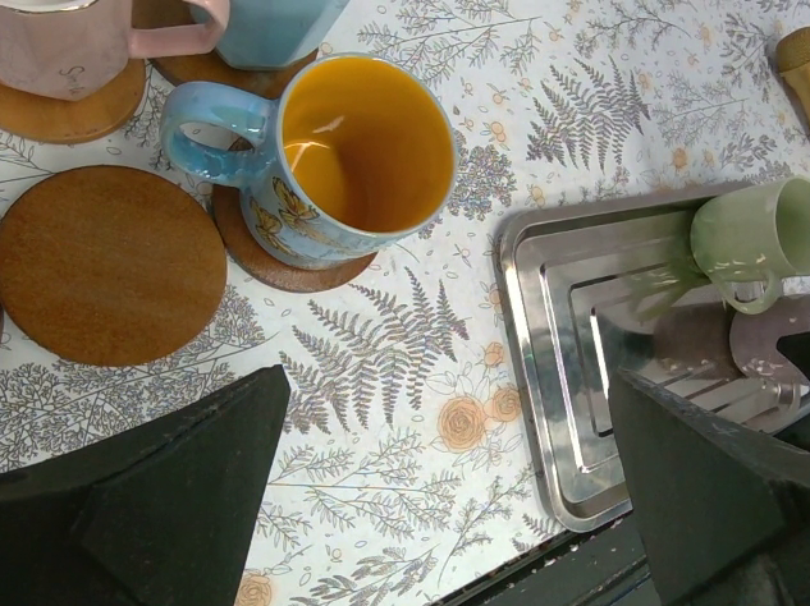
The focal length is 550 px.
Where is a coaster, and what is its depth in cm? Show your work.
Pixel: (109, 265)
Edge pixels: (108, 166), (108, 365)
Apparent size = 365 - 166 = 199 px
Real size ≈ 10.7 cm
Depth = focal length * real size / apparent size = 550 * 10.7 / 199 = 29.6 cm
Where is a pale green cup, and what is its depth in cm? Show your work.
Pixel: (760, 229)
Edge pixels: (731, 192), (794, 276)
Apparent size = sqrt((794 - 731)^2 + (276 - 192)^2) = 105 px
Real size ≈ 9.1 cm
Depth = focal length * real size / apparent size = 550 * 9.1 / 105 = 47.7 cm
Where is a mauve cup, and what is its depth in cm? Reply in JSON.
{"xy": [802, 312], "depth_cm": 48.4}
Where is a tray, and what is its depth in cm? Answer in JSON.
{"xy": [595, 258], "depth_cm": 47.1}
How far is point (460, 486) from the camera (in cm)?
39.8
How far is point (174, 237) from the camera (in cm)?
30.8
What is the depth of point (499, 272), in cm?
42.4
